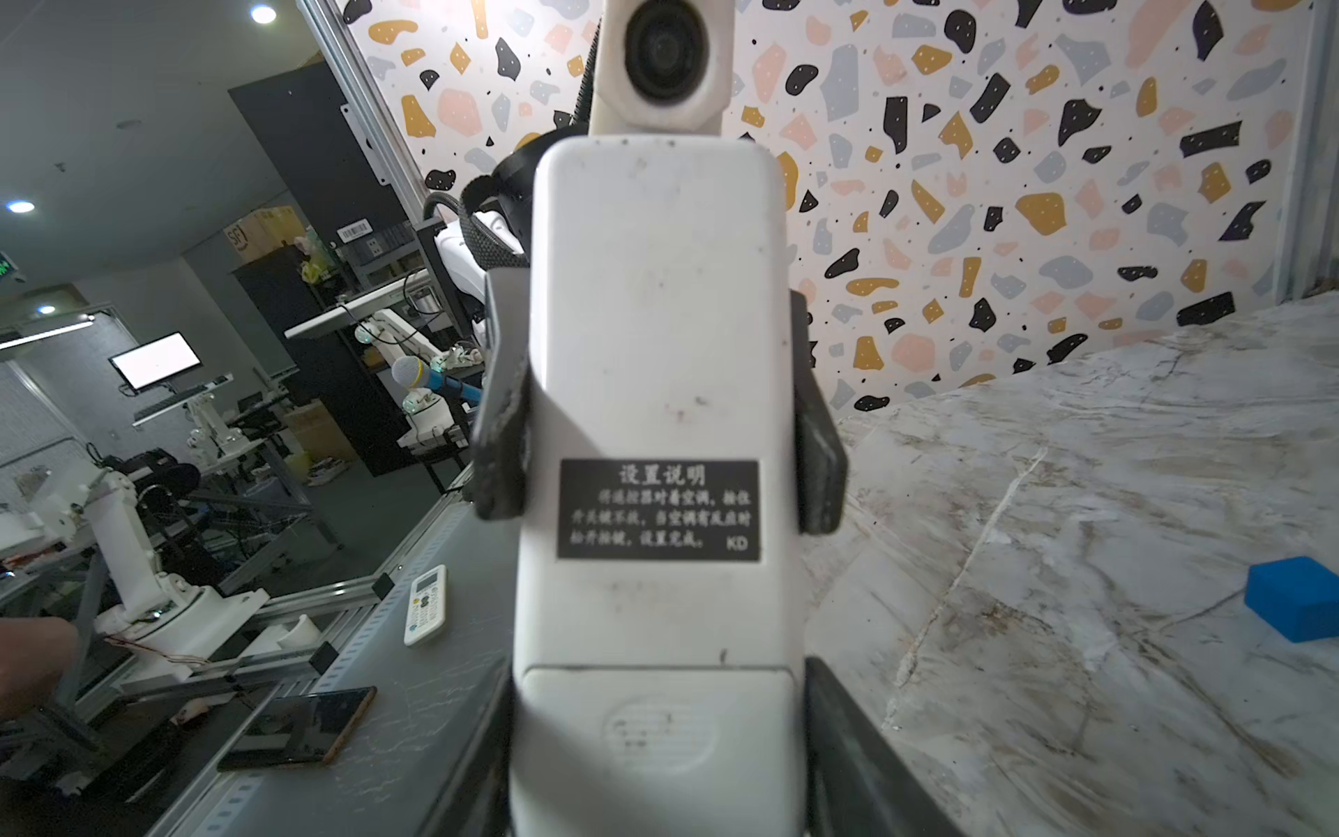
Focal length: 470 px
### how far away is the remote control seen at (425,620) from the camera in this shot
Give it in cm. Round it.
about 59 cm

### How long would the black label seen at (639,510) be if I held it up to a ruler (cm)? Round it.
about 3 cm

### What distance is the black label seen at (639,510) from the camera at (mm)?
about 81 mm

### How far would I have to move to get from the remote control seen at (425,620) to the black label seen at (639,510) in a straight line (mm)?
about 629 mm

